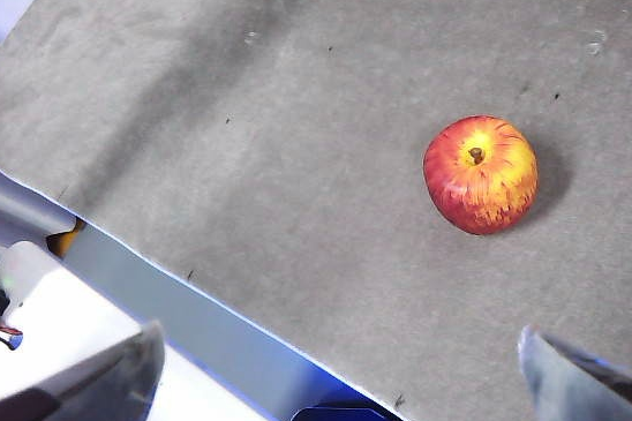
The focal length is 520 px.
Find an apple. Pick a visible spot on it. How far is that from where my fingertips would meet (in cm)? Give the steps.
Where the fingertips would meet: at (345, 340), depth ≈ 13.4 cm
Apple: at (481, 173), depth ≈ 31.2 cm
Ahead = object depth - fingertip depth = 31.2 - 13.4 = 17.8 cm
Right of the fingertips ≈ 8.1 cm
Down from the fingertips ≈ -6.6 cm
Total distance = sqrt(ahead^2 + right^2 + down^2) = sqrt(17.8^2 + 8.1^2 + (-6.6)^2) = 20.6 cm
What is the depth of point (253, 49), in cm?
53.4
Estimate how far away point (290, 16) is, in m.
0.530
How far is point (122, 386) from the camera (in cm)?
10.8
